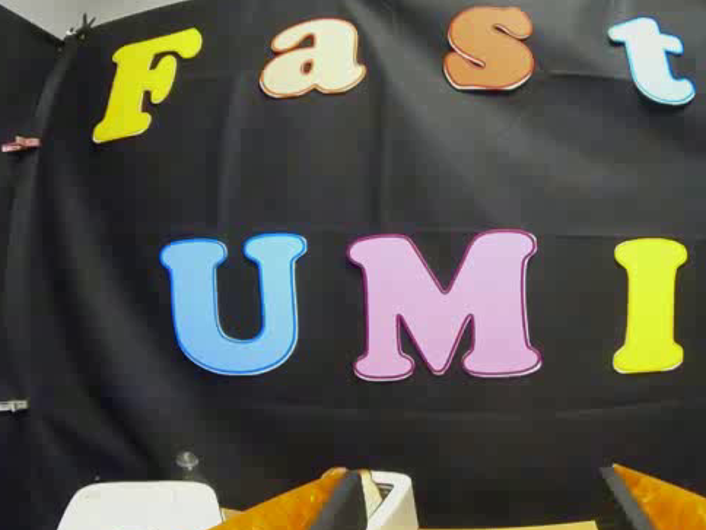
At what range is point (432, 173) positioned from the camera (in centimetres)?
89.1

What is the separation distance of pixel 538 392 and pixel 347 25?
99.3 cm

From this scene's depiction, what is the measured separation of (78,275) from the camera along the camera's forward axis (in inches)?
36.28

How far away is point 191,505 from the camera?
551 mm

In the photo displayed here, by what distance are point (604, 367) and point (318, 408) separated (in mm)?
575

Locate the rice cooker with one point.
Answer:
[136, 520]

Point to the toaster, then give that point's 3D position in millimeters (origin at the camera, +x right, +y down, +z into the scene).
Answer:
(391, 529), at (29, 430, 576)

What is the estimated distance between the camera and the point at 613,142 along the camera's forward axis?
834 millimetres

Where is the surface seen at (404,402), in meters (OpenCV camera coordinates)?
(0.090, 0.299, 0.863)

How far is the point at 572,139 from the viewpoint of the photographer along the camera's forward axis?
85.0cm

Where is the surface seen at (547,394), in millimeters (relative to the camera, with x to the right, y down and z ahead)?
(364, 289, 812)

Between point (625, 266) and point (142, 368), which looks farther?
point (142, 368)

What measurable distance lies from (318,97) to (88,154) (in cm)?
57.4

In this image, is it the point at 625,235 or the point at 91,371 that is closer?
the point at 625,235

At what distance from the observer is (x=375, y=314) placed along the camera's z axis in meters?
0.885

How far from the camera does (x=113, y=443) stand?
0.925m

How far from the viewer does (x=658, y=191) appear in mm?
807

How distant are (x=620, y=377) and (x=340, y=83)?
906 mm
